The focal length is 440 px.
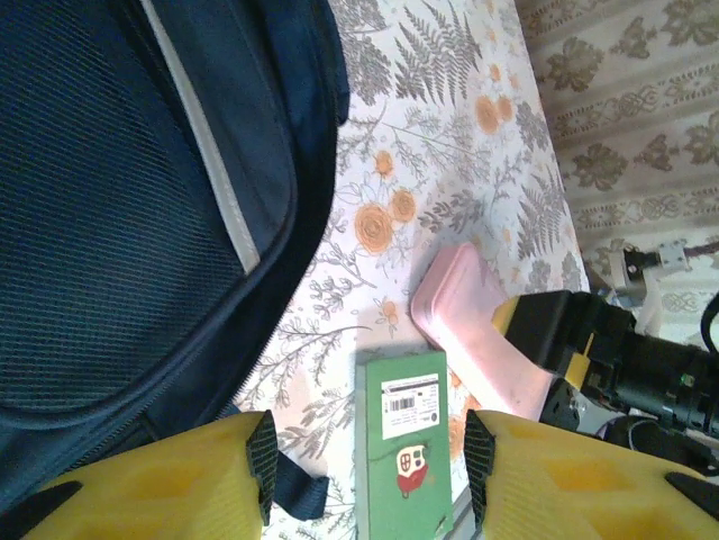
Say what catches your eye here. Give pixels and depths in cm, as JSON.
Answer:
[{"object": "small green book", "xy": [410, 451], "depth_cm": 33.7}]

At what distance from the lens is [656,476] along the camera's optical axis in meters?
0.063

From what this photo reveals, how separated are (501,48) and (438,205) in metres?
0.233

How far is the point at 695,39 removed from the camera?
48.6 centimetres

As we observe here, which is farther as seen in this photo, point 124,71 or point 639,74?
point 639,74

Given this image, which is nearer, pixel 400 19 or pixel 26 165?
pixel 26 165

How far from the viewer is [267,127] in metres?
0.203

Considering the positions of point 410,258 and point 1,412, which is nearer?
point 1,412

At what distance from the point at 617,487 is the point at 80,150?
0.549 feet

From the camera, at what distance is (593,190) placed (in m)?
0.624

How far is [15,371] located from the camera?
133 millimetres

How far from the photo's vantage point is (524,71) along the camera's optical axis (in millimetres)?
527

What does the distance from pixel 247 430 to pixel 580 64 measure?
651 millimetres

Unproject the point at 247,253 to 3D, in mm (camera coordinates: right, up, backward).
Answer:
(-50, 7, -188)

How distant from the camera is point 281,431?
283 mm

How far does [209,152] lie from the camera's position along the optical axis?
163 mm

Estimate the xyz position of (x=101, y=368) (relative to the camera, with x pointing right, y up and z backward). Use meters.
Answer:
(-0.090, -0.034, -0.149)

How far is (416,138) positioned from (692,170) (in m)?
0.388
